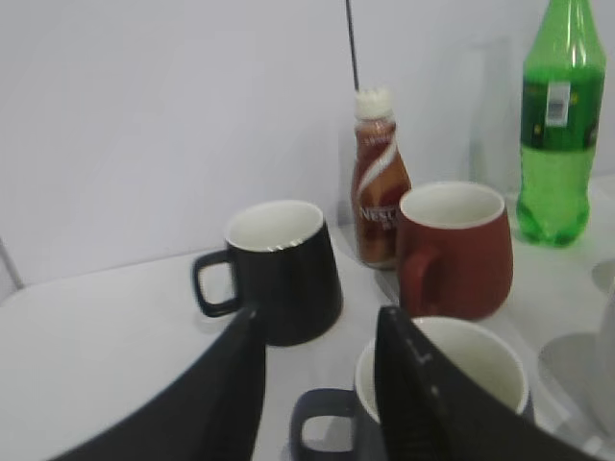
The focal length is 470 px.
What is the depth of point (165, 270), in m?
0.50
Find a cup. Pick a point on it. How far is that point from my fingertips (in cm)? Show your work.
Where the fingertips would meet: at (318, 353), depth: about 12.0 cm
Cup: at (279, 254), depth: about 34.1 cm
Ahead = object depth - fingertip depth = 34.1 - 12.0 = 22.1 cm
Right of the fingertips: about -2.3 cm
Down from the fingertips: about -0.7 cm
Straight-line distance = sqrt(ahead^2 + right^2 + down^2) = sqrt(22.1^2 + (-2.3)^2 + (-0.7)^2) = 22.2 cm
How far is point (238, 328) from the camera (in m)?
0.10
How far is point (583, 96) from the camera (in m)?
0.38
